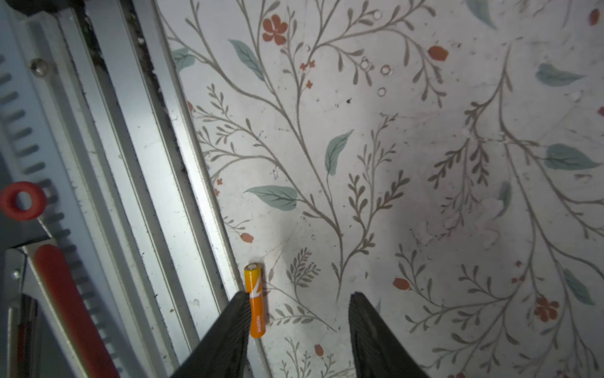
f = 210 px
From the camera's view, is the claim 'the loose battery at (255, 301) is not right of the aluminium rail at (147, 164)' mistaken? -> yes
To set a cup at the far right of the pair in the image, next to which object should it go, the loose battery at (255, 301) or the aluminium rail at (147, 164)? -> the loose battery
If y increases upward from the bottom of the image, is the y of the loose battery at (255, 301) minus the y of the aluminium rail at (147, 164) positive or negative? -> negative
